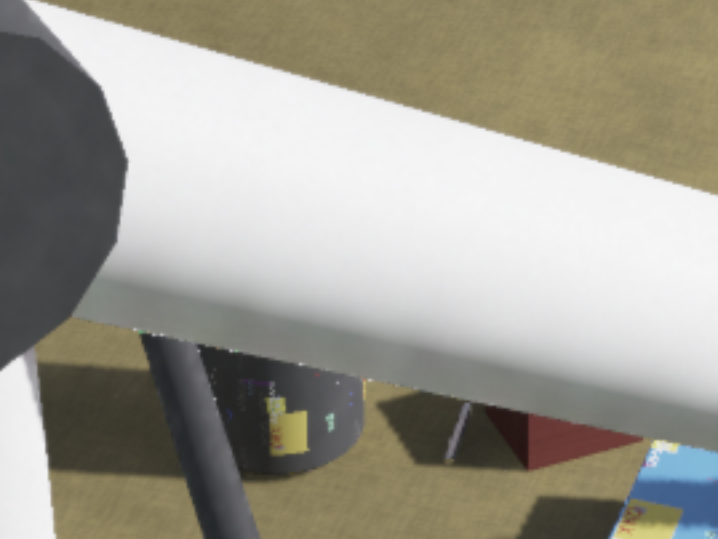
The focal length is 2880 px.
- Where along the depth axis is the surface at (657,302), counting from the camera in feet?
- 2.5 feet.
- How far apart are the surface at (286,65) and the surface at (318,470) in real space, point to point in feet?
- 1.2 feet.
- What's the distance to the surface at (318,169) from the camera position in feet?
- 2.3 feet.
- Distance of the surface at (318,169) relative to the surface at (631,185) in feet?
- 0.4 feet.
